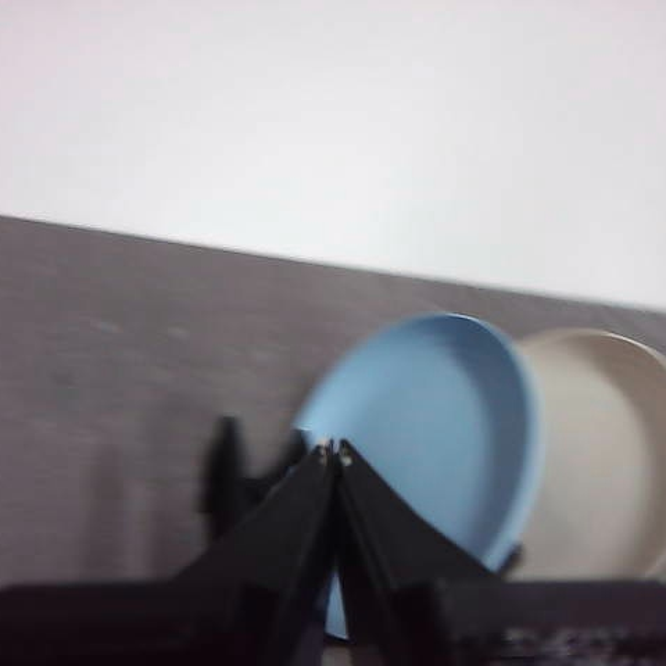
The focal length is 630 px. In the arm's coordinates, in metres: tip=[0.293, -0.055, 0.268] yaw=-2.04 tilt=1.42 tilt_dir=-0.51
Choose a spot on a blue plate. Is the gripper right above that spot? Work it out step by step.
Blue plate: pixel (432, 398)
Where the gripper would land: below the picture
Error right in the picture ≈ 0.098 m
Error up in the picture ≈ 0.226 m
Picture right, in the arm's axes = (cos(yaw), sin(yaw)) = (cos(-2.04), sin(-2.04)) = (-0.452, -0.892)
Picture up, in the arm's axes = (-sin(yaw), cos(yaw)) = (0.892, -0.452)
Move = error right × picture right + error up × picture up = 0.098 × (-0.452, -0.892) + 0.226 × (0.892, -0.452) = (0.157, -0.190) m
Goal = tip + move = (0.293, -0.055) + (0.157, -0.190) = (0.450, -0.245) m
Length of the move = √(0.157² + (-0.190)²) = 0.246 m
Lined up (within 0.02 m)? 0.246 ≥ 0.02, so no
